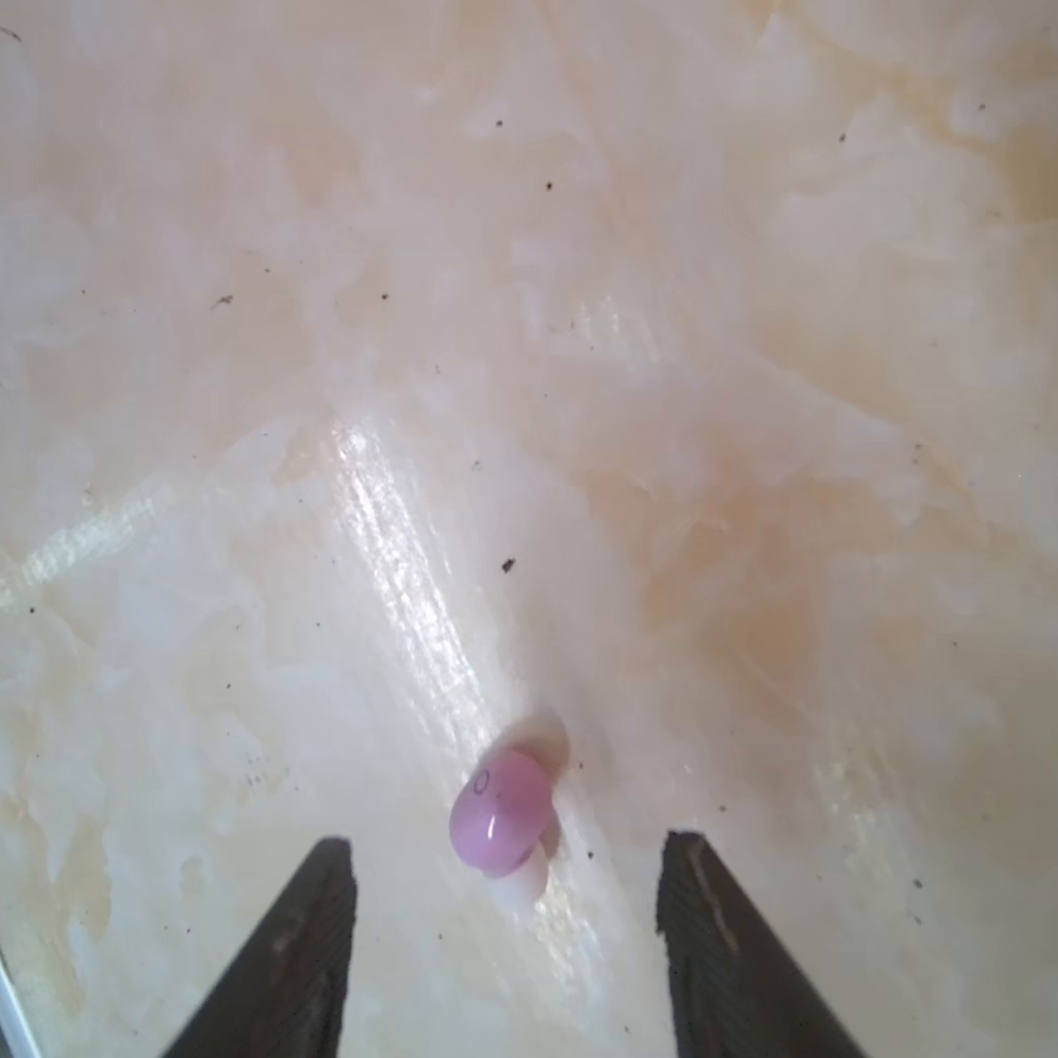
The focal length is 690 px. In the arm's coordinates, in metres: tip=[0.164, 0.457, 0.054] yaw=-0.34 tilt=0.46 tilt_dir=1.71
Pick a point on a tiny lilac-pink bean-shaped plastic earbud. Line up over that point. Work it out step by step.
Tiny lilac-pink bean-shaped plastic earbud: pixel (500, 824)
Going straight down, the gripper lands at: (547, 765)
Gap right in the picture ≈ -0.007 m
Gap up in the picture ≈ -0.007 m
Picture right, in the arm's axes = (cos(yaw), sin(yaw)) = (cos(-0.34), sin(-0.34)) = (0.943, -0.333)
Picture up, in the arm's axes = (-sin(yaw), cos(yaw)) = (0.333, 0.943)
Move = gap right × picture right + gap up × picture up = -0.007 × (0.943, -0.333) + (-0.007) × (0.333, 0.943) = (-0.009, -0.004) m
Target = tip + move = (0.164, 0.457) + (-0.009, -0.004) = (0.155, 0.453) m
Length of the move = √((-0.009)² + (-0.004)²) = 0.010 m
Lined up to begin with (within 0.02 m)? 0.010 < 0.02, so yes
